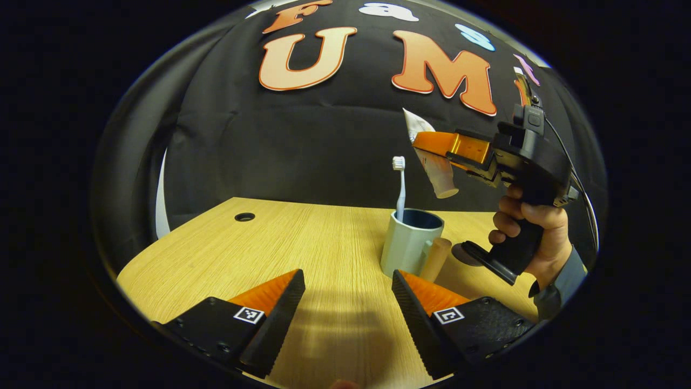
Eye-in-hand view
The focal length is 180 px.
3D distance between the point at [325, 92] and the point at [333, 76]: 6 centimeters
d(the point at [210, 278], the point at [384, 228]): 40 centimeters
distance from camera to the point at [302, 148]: 47 centimeters
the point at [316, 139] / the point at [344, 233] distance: 30 centimeters
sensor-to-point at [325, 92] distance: 40 centimeters
